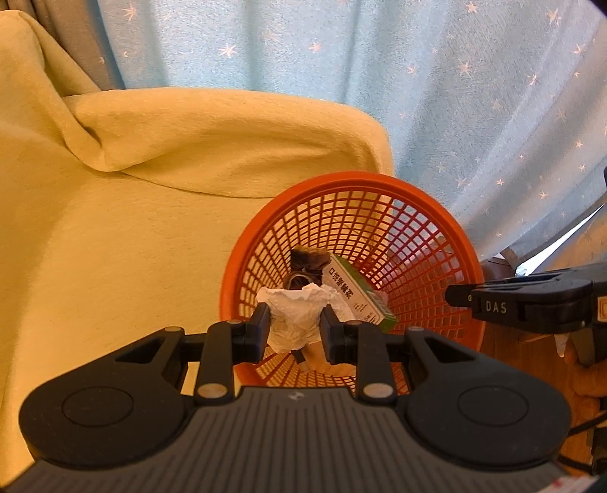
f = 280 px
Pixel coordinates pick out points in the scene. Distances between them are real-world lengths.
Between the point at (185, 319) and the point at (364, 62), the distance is 475 mm.
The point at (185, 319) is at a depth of 337 mm.
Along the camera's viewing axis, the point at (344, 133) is 318 mm out.
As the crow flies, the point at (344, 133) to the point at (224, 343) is 299 mm.
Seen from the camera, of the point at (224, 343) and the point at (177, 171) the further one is the point at (177, 171).
